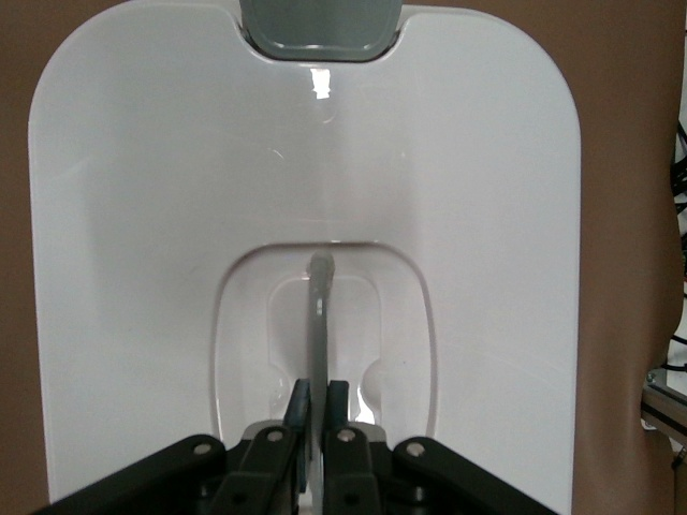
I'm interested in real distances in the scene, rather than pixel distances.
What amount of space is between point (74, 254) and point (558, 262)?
197 mm

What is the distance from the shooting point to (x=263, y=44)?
0.161 meters

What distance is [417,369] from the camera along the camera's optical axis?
17.5 centimetres

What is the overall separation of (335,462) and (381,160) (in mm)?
114

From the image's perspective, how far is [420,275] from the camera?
0.173 m

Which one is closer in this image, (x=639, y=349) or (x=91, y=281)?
(x=91, y=281)

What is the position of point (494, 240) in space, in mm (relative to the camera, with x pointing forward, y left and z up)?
(171, -61, 9)

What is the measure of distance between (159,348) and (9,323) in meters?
0.371

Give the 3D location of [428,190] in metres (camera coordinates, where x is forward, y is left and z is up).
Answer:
(0.170, -0.033, 0.029)

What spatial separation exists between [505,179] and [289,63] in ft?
0.323

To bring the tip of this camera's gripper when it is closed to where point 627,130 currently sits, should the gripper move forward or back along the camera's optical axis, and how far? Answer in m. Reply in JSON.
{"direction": "forward", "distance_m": 0.297}

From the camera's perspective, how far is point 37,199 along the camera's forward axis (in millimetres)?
163

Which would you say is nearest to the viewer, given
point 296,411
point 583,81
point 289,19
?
point 296,411

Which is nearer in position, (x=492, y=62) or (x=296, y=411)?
(x=296, y=411)

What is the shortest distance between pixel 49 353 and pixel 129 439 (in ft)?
0.154

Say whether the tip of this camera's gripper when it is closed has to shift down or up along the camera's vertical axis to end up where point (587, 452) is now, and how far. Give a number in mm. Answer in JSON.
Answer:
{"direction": "down", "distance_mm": 169}

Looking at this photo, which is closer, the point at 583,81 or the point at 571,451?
the point at 571,451

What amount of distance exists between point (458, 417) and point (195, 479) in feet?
0.364

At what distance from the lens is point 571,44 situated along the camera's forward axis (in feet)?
1.475

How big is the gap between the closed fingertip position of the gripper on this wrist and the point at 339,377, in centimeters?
2.0

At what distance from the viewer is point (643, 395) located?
49.3 cm

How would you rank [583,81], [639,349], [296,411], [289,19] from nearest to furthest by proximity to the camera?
1. [296,411]
2. [289,19]
3. [583,81]
4. [639,349]

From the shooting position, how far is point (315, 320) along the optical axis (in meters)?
0.168

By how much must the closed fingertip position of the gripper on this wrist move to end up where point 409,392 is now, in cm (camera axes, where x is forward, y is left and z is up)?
(1.2, -3.7, 0.7)

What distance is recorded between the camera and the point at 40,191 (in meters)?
0.163

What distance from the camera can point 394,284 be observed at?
174mm

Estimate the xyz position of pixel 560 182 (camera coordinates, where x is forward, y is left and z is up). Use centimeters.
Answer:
(17.1, -8.9, 3.3)
